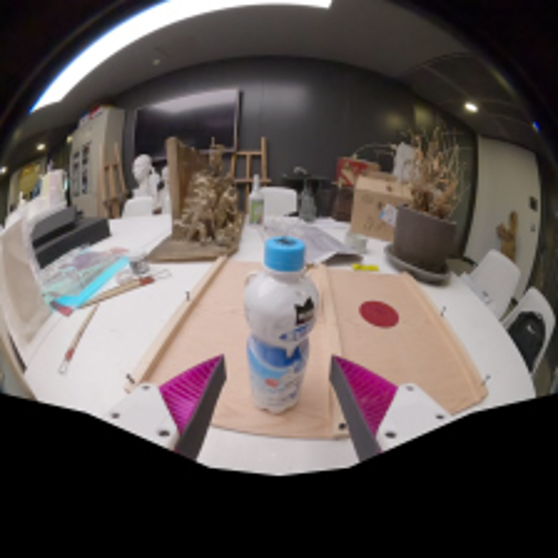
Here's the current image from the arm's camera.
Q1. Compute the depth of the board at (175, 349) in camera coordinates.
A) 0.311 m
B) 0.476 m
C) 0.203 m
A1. A)

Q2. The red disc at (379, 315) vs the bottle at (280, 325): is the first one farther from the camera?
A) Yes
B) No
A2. A)

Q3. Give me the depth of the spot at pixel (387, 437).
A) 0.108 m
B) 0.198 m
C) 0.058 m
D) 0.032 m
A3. C)

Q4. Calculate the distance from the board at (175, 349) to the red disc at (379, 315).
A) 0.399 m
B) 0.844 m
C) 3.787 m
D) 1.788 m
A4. A)

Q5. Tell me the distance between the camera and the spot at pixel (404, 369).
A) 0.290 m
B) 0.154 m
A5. A)

